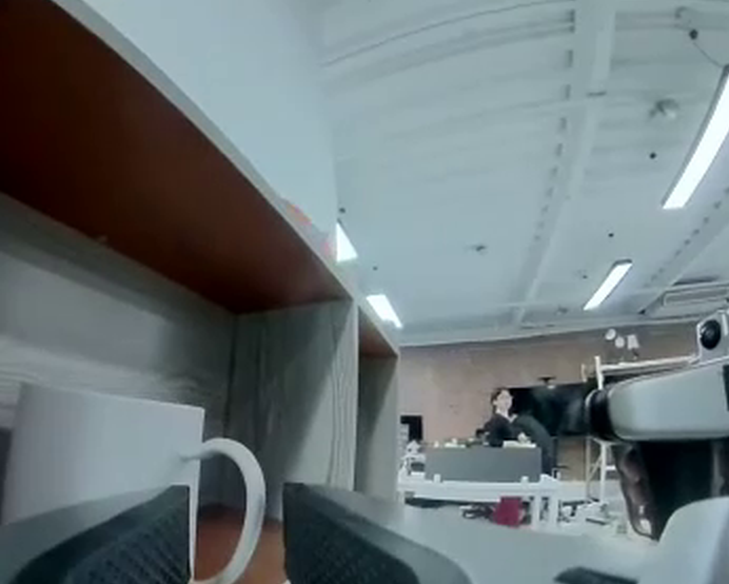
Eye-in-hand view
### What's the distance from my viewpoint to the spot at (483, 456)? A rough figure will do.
2.3 m

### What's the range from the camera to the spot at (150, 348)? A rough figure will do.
0.2 m

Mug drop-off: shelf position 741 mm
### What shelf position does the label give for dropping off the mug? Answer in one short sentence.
The label gives a shelf position of 741 mm.

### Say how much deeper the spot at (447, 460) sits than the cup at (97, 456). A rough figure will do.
2.3 m

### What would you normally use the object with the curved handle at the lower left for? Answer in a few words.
Drinking hot beverages

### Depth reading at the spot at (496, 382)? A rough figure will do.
5.5 m

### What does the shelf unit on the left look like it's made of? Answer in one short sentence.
It seems to be made of wood or wood-effect board.

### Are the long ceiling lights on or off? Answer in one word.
On

